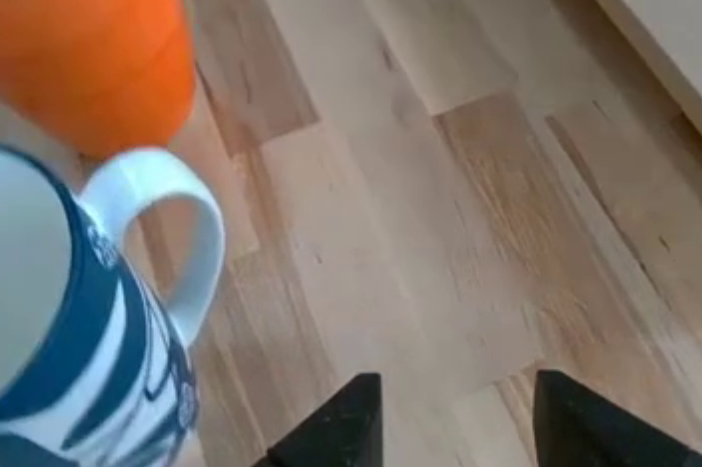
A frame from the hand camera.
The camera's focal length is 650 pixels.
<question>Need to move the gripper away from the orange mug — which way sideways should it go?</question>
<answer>right</answer>
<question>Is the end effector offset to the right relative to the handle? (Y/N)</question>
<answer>Y</answer>
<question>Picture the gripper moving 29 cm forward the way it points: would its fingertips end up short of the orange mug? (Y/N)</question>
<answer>N</answer>
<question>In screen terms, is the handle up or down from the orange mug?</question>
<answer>down</answer>
